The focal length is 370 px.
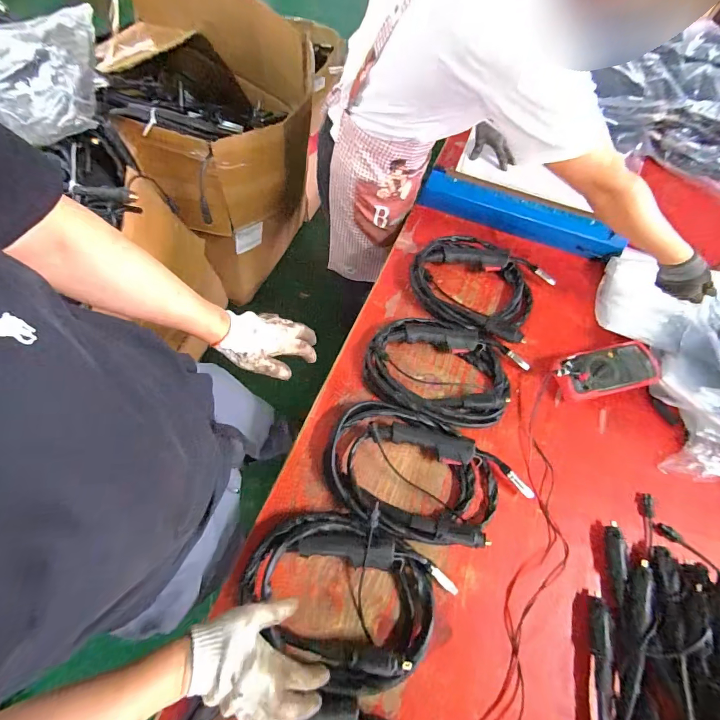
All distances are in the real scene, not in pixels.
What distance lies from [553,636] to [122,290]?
81.1 cm

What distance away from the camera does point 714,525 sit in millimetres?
665

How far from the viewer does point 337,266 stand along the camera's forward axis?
1148 mm

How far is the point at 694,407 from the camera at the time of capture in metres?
0.63

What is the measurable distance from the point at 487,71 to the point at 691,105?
79.0 centimetres

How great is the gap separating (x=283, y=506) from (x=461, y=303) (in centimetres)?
56.7

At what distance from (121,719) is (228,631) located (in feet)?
0.38

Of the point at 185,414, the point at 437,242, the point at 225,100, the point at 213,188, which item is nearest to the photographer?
the point at 185,414

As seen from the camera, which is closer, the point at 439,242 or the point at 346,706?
the point at 346,706

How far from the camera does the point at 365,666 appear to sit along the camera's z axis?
0.52 meters

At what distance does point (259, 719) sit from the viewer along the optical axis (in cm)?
43.6

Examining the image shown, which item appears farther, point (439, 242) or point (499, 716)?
point (439, 242)

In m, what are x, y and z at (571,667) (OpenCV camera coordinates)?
(0.334, 0.487, 0.578)

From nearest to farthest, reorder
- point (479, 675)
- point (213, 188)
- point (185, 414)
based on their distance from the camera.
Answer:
point (185, 414), point (479, 675), point (213, 188)

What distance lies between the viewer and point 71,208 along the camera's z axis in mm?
361

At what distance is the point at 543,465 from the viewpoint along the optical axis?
0.70 meters

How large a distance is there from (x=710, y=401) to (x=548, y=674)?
0.51m

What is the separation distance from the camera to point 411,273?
34.18 inches

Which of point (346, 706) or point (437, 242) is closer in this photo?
point (346, 706)

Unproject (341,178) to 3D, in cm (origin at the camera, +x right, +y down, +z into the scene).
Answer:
(-4.3, -43.4, 87.2)

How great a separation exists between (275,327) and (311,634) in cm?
48.5

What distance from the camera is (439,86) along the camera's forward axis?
2.071 ft

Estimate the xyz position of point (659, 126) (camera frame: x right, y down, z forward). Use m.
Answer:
(0.846, -0.659, 1.032)
